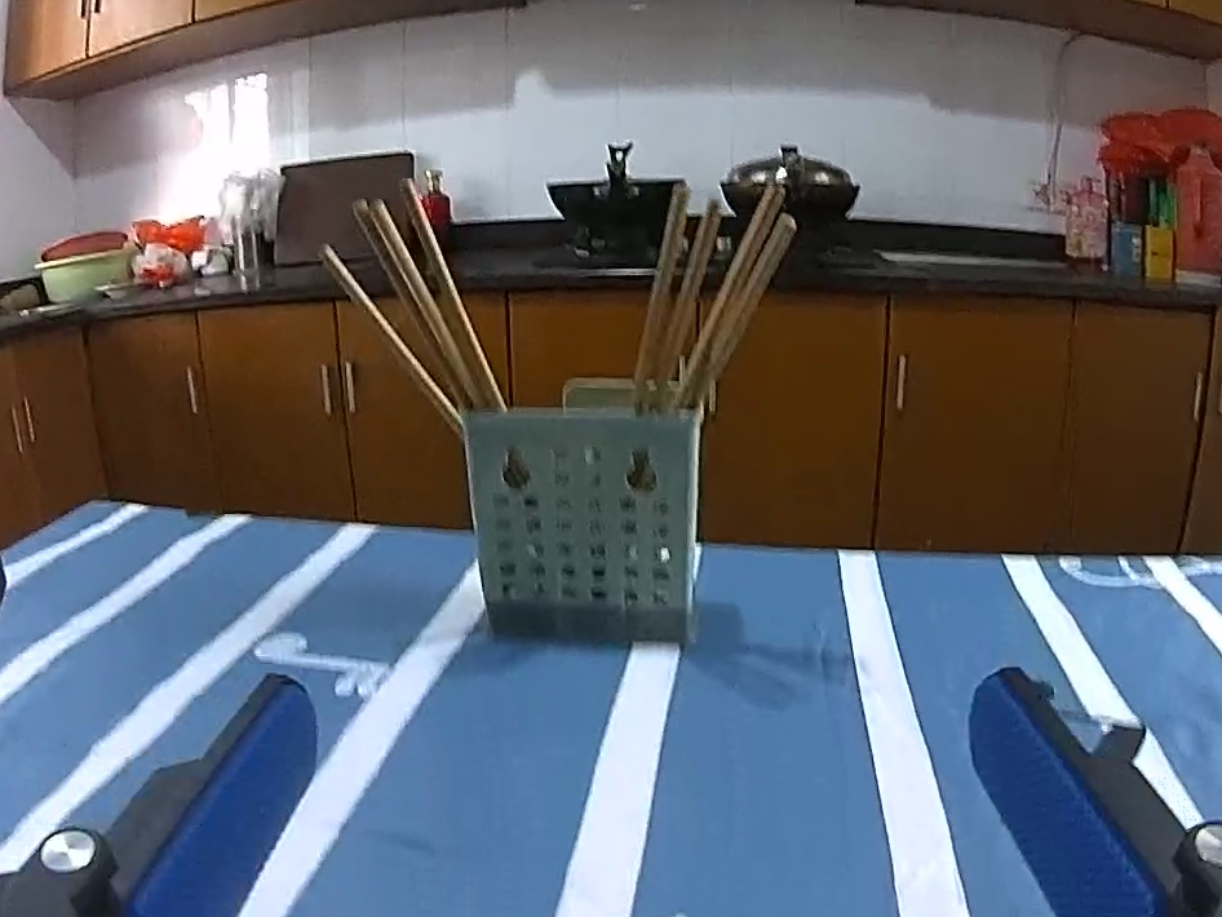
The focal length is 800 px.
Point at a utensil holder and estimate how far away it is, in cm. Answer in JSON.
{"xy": [580, 491], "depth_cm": 43.7}
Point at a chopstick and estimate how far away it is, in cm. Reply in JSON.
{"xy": [451, 293], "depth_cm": 40.1}
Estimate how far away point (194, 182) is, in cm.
205.9
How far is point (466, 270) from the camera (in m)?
1.64
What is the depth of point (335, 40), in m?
1.92
